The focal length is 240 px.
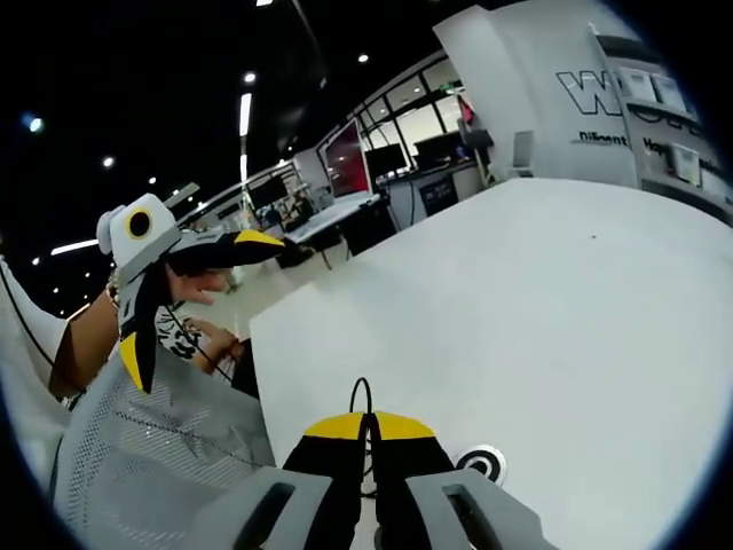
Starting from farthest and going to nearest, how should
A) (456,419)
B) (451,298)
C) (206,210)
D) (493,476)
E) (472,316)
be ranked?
(206,210) → (451,298) → (472,316) → (456,419) → (493,476)

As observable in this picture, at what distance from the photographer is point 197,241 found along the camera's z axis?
19.3 centimetres

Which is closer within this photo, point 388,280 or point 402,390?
point 402,390

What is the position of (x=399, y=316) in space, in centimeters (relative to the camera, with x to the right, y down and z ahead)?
(4.0, 3.4, 32.6)

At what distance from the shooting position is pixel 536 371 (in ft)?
0.570

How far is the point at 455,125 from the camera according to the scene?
235.2cm

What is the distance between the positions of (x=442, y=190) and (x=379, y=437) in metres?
2.049

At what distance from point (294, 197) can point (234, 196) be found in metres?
1.466

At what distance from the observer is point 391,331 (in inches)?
12.02

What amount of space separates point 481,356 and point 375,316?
0.551 feet

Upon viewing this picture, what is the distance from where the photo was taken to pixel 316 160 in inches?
156.75

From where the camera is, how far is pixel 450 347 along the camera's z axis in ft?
0.804

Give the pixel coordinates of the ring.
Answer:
(360, 398)

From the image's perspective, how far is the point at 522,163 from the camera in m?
1.433

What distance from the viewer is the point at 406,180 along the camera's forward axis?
1805 millimetres

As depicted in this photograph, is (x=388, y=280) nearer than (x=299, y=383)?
No

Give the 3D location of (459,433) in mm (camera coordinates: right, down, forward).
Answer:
(72, 114, 161)

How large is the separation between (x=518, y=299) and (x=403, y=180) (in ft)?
6.032

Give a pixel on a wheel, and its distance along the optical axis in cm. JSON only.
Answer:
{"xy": [482, 464], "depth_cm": 11.8}
